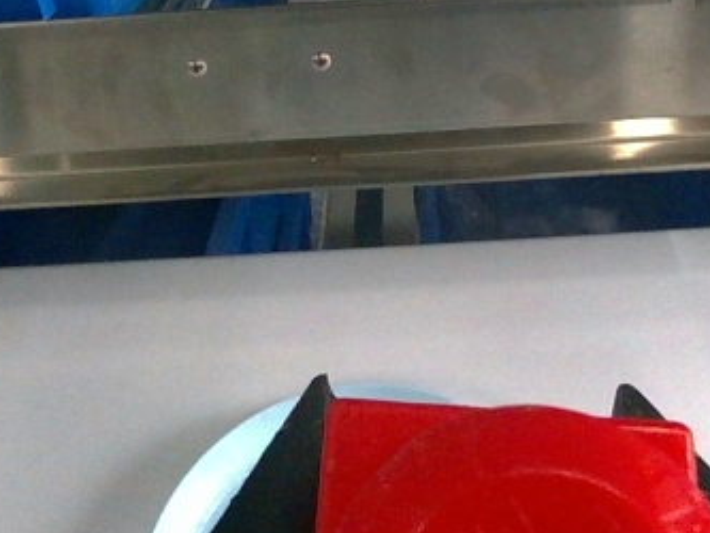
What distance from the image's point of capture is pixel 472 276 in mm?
489

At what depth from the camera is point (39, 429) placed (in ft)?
1.442

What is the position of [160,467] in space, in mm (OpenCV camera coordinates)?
(-92, 96, 417)

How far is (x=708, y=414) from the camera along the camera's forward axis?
1.352ft

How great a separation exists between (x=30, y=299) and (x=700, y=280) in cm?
38.2

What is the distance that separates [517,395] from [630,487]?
1.219 ft

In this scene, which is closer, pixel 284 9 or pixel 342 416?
pixel 342 416

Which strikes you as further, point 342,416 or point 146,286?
point 146,286

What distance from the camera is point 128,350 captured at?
18.51 inches

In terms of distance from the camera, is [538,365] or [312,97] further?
[538,365]

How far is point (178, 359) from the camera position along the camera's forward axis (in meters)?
0.462

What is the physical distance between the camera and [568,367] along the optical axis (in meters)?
0.437

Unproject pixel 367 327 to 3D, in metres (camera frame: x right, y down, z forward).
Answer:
(0.008, 0.033, 0.467)

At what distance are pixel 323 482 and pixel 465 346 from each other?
15.05 inches

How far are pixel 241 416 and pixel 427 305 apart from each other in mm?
118

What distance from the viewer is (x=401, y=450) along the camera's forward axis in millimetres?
74

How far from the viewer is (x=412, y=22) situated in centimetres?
36.5

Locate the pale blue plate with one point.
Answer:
(197,527)
